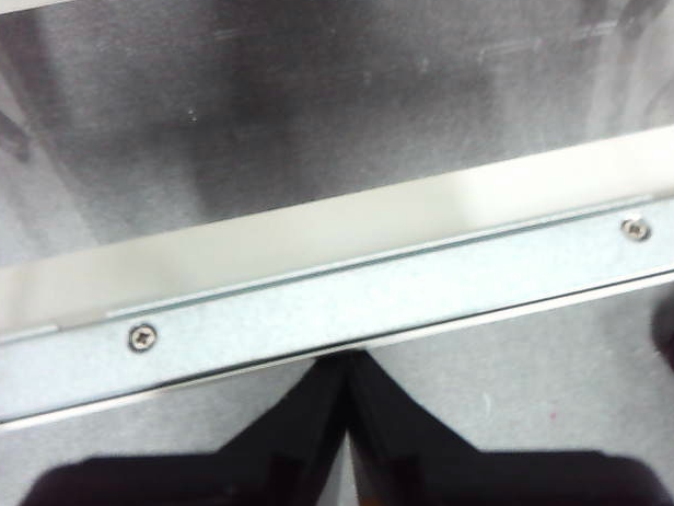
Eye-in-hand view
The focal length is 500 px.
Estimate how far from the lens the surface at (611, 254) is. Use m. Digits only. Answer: 0.126
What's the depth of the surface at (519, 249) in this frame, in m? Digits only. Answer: 0.128
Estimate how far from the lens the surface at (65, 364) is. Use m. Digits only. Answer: 0.115
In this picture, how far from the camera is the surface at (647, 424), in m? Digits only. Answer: 0.269
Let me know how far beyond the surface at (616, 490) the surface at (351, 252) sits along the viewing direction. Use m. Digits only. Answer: 0.118
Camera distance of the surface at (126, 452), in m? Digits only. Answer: 0.238
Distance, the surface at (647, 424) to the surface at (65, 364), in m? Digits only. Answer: 0.286
